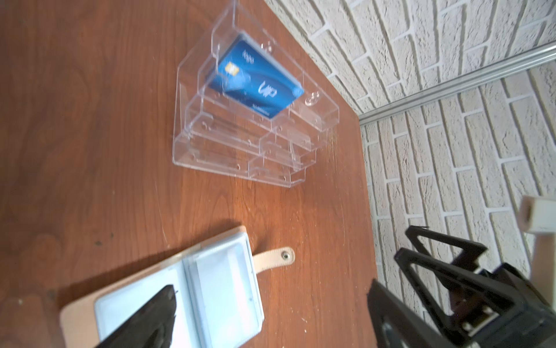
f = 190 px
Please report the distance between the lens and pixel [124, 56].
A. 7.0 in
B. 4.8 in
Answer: A.
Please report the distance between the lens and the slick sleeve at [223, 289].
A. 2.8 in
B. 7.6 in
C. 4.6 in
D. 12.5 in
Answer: B.
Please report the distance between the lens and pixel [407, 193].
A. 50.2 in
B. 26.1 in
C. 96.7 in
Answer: B.
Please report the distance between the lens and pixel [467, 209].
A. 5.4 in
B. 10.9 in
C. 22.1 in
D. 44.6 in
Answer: C.
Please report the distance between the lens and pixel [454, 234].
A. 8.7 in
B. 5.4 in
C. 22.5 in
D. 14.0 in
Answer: C.
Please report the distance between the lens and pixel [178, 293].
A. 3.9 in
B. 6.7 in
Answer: B.
